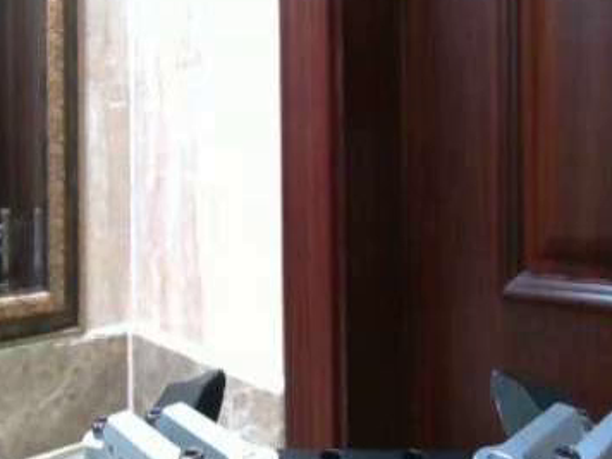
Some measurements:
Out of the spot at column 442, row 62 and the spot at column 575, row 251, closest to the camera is the spot at column 575, row 251.
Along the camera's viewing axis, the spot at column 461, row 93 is 563mm out.
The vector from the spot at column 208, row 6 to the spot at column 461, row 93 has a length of 358mm.
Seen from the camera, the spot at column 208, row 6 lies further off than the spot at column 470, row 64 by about 187mm.
